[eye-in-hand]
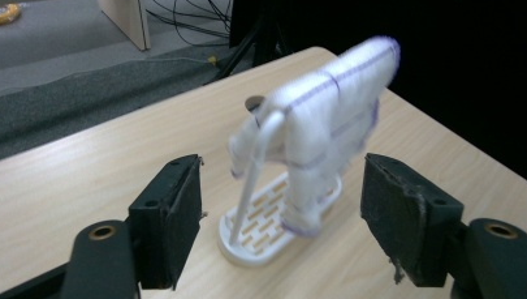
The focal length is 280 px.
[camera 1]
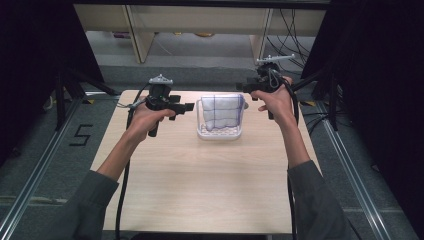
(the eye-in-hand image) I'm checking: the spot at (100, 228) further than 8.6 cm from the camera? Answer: no
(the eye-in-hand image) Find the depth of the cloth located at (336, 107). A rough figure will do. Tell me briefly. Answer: It's roughly 17 cm from the lens.
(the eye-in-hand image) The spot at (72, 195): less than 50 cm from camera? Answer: yes
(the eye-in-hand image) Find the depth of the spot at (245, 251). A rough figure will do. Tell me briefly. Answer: It's about 27 cm away.
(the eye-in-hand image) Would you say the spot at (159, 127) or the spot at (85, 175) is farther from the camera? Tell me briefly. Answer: The spot at (159, 127).
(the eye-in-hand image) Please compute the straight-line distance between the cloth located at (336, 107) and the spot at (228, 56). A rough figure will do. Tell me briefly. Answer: 161 cm
